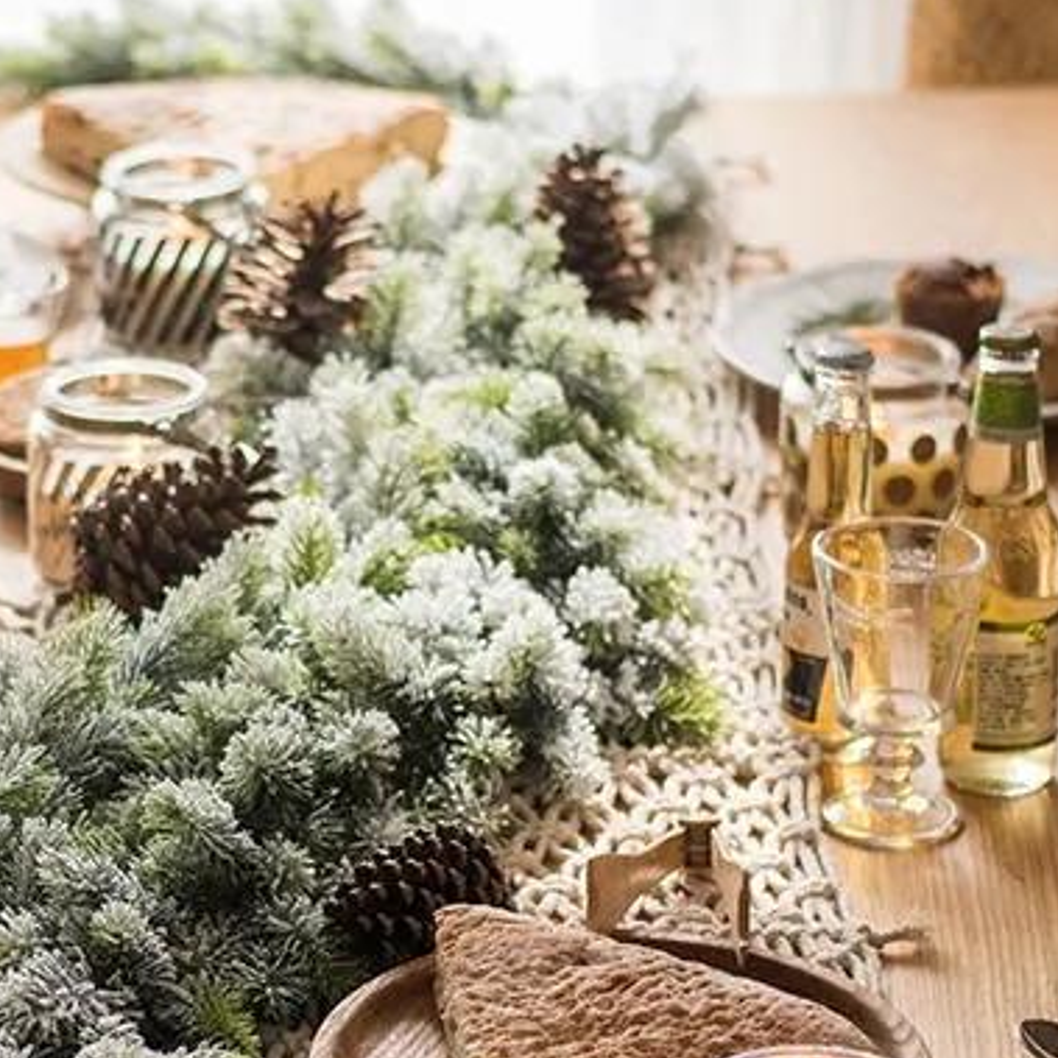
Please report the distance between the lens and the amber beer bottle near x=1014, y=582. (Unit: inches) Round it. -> Around 102 inches.
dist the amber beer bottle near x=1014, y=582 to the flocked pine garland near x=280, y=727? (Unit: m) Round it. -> My estimate is 0.37 metres.
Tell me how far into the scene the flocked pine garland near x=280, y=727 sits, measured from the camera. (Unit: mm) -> Its depth is about 2536 millimetres.
